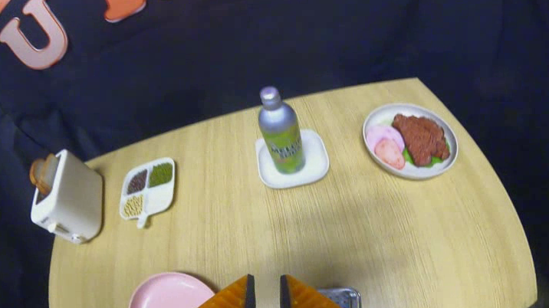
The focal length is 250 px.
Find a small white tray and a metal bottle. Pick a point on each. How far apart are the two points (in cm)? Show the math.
Small white tray: at (158, 194), depth ≈ 52.6 cm
Metal bottle: at (277, 116), depth ≈ 35.7 cm
Offset in the image plane ≈ 29.6 cm
Depth offset = 52.6 - 35.7 = 16.9 cm
Straight-line distance = √(offset in the image plane² + depth offset²) = √(29.6² + 16.9²) = 34.1 cm
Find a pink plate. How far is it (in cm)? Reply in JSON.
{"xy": [172, 293], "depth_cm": 38.7}
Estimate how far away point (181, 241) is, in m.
0.458
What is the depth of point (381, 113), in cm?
47.7
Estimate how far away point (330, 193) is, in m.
0.431
